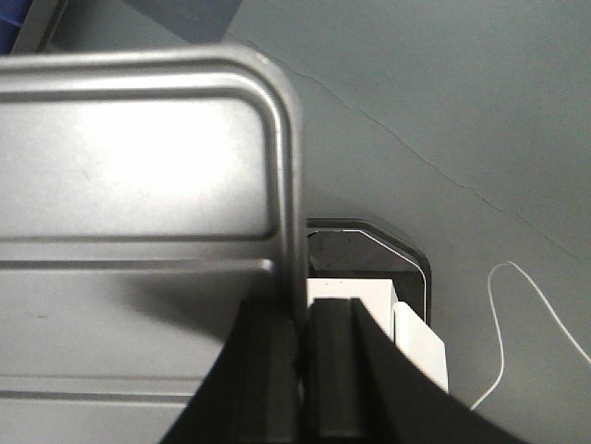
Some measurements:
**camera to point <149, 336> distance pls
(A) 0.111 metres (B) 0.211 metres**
A

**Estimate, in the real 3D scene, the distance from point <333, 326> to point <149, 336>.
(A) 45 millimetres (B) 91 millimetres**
A

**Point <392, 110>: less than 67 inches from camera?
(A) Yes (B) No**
A

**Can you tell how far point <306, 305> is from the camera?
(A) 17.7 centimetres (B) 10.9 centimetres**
B

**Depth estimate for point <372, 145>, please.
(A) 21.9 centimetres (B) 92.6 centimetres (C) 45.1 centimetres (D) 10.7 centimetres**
B

